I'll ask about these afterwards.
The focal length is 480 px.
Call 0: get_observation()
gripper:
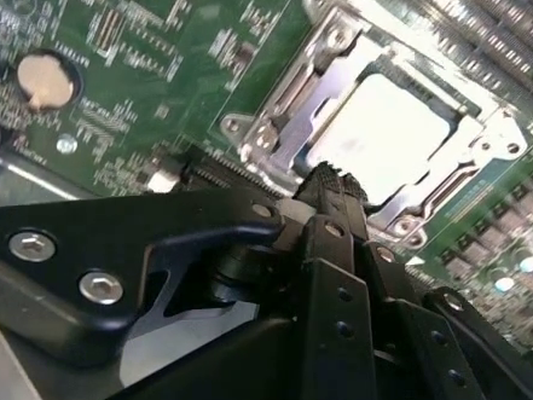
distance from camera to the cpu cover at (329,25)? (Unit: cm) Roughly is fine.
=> 16 centimeters, roughly.
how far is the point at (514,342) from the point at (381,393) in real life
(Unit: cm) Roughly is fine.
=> Somewhere around 20 centimeters.
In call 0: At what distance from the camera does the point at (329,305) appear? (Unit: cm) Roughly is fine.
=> About 9 centimeters from the camera.
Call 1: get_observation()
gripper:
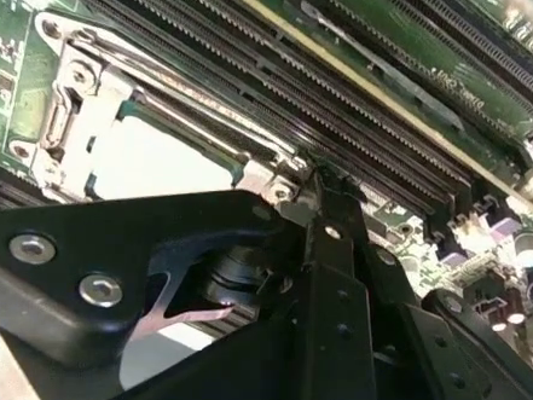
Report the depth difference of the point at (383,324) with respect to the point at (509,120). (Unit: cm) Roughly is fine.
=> Close to -3 centimeters.
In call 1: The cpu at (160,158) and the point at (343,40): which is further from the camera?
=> I'd go with the cpu at (160,158).
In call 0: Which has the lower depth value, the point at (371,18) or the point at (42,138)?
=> Looks like the point at (371,18).
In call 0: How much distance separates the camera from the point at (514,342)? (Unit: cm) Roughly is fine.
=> About 24 centimeters.
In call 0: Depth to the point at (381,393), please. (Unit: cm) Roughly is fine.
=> Estimated at 8 centimeters.
